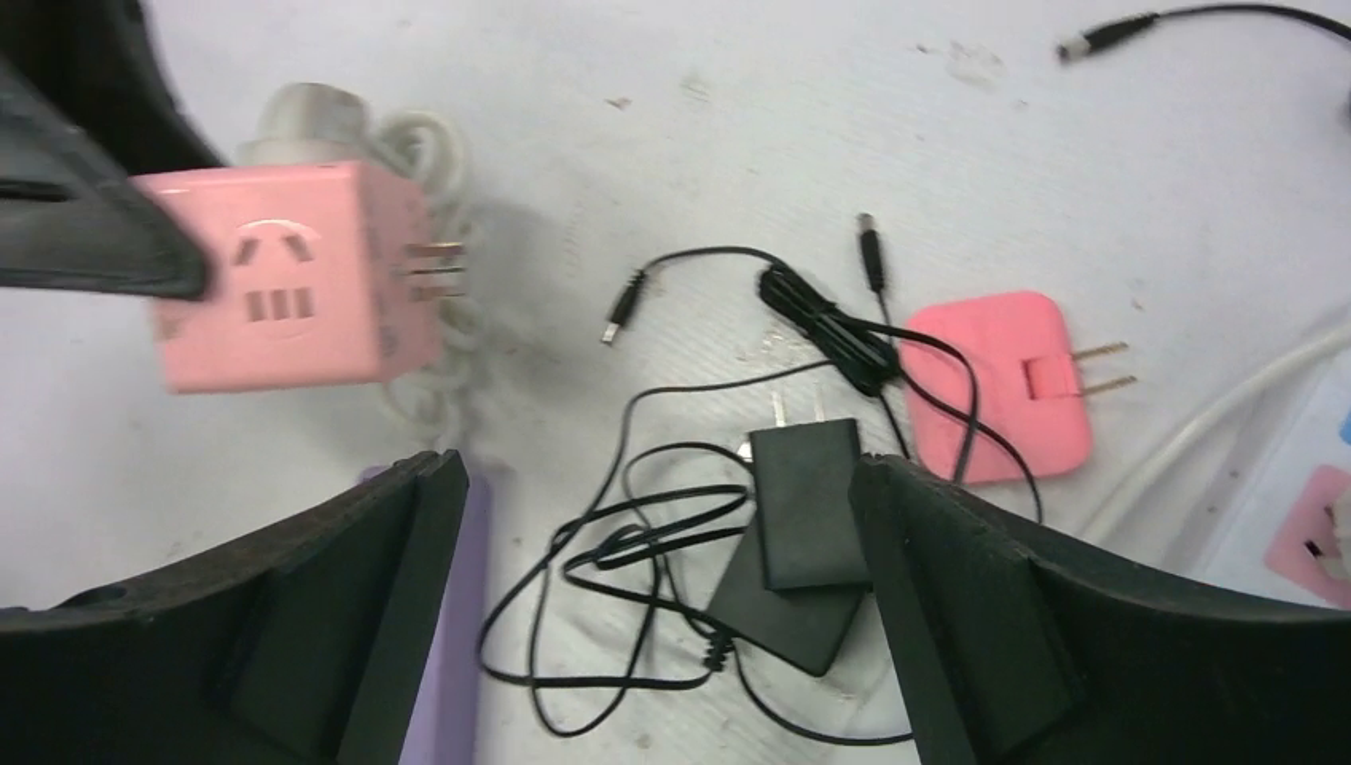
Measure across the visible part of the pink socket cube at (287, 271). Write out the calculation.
True span ~ 5.7 cm
Edges: (279, 166), (297, 385)
Apparent span = sqrt((297 - 279)**2 + (385 - 166)**2) = 220 px
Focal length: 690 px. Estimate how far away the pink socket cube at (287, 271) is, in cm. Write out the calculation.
Distance = focal length * true span / apparent span = 690 * 5.7 / 220 = 17.9 cm
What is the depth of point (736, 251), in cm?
29.7
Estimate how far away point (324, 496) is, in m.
0.333
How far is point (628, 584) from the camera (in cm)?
27.6
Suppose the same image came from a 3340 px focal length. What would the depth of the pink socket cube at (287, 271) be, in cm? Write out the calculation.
Distance = focal length * true span / apparent span = 3340 * 5.7 / 220 = 86.5 cm
